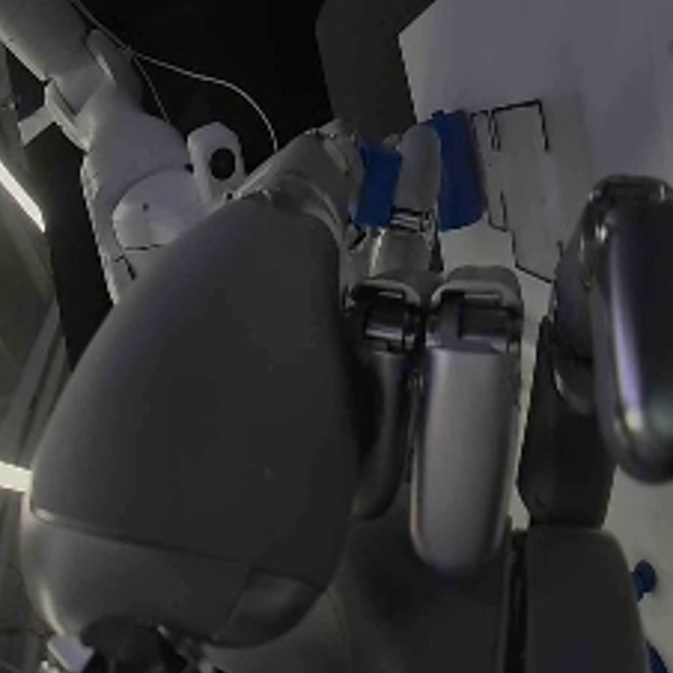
What's the depth of the point at x=201, y=4 in this frame?
1.107 m
Hey, which is nearer the camera, the point at x=7, y=528 or the point at x=349, y=96?
the point at x=349, y=96
What is the true 3D distance from the point at x=460, y=221 to the point at x=445, y=10?
0.107 m
